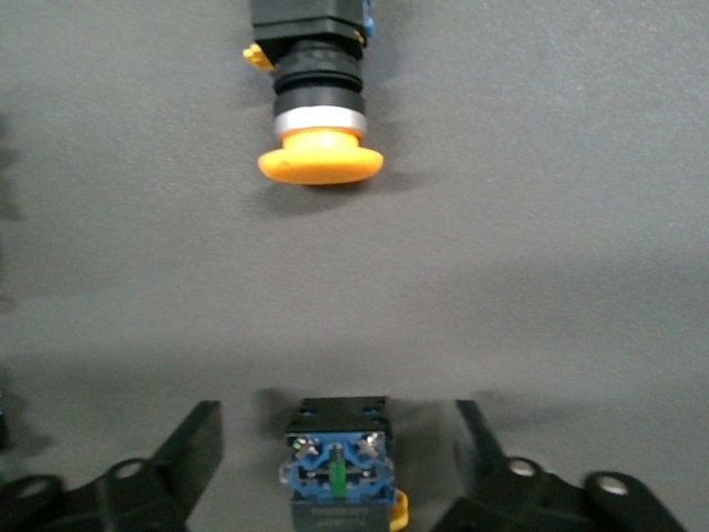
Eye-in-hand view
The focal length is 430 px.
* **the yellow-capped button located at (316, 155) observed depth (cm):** 12.4
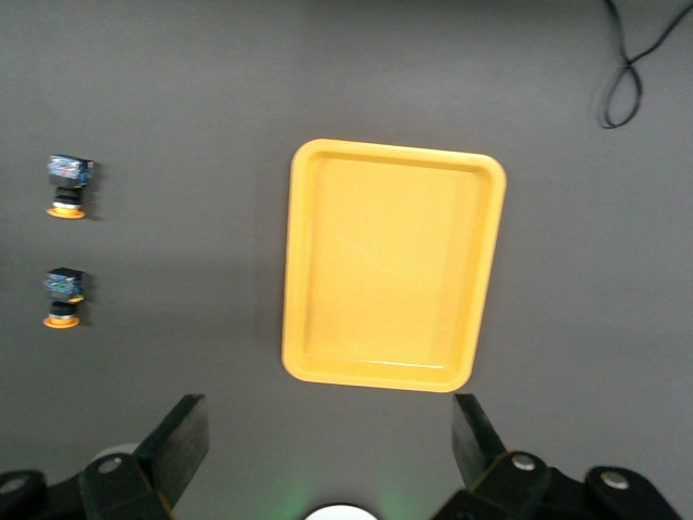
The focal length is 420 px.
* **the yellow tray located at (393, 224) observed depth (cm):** 56.1
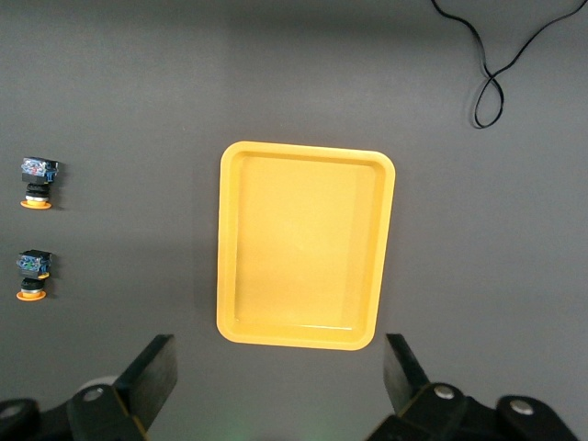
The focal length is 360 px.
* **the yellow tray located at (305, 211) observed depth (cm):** 57.6
